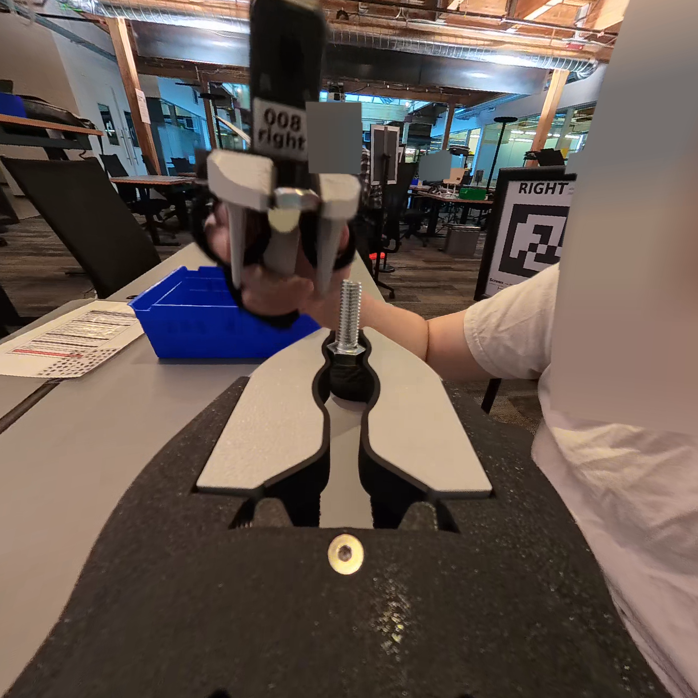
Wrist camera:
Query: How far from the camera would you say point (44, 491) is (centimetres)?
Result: 29.2 cm.
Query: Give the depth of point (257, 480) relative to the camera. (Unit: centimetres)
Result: 6.4 cm.
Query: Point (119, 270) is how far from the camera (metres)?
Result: 1.061 m.
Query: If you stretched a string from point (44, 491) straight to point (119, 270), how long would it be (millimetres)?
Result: 1027 mm.
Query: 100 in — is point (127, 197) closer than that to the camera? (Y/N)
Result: N.
